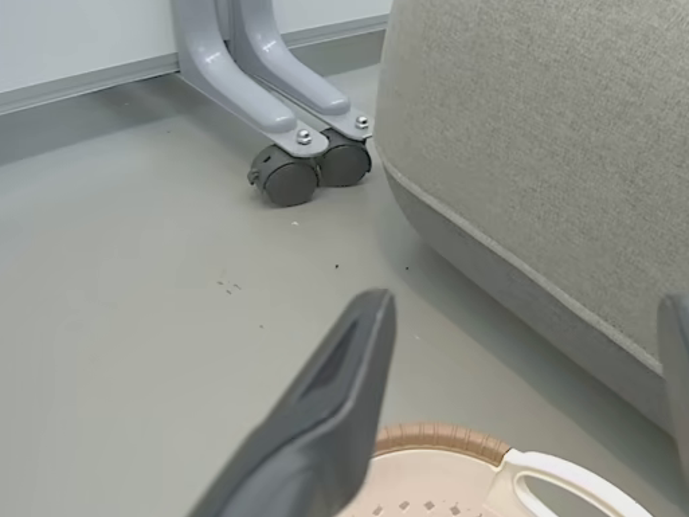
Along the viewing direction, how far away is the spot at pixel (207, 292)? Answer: The spot at pixel (207, 292) sits about 58.4 cm away.
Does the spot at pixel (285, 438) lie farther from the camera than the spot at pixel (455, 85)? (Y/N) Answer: N
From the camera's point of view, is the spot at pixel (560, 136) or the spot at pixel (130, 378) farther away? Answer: the spot at pixel (130, 378)
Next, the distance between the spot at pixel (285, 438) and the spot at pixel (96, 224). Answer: It comes to 59.8 cm.
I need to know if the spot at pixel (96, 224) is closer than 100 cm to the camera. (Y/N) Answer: Y
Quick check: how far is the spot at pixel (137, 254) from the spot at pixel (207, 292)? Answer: 7.7 cm or so.
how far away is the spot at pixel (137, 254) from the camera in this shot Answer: The depth is 61.7 cm.
